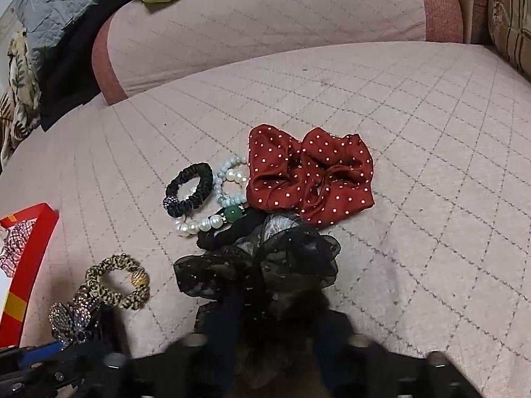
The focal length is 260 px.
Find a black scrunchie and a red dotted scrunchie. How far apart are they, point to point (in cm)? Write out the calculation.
Black scrunchie: at (176, 207), depth ≈ 20.2 cm
Red dotted scrunchie: at (322, 176), depth ≈ 16.4 cm
Offset in the image plane ≈ 11.0 cm
Depth offset = 20.2 - 16.4 = 3.8 cm
Total distance = √(offset in the image plane² + depth offset²) = √(11.0² + 3.8²) = 11.6 cm
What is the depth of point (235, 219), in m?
0.176
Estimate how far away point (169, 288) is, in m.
0.173
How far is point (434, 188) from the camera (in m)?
0.165
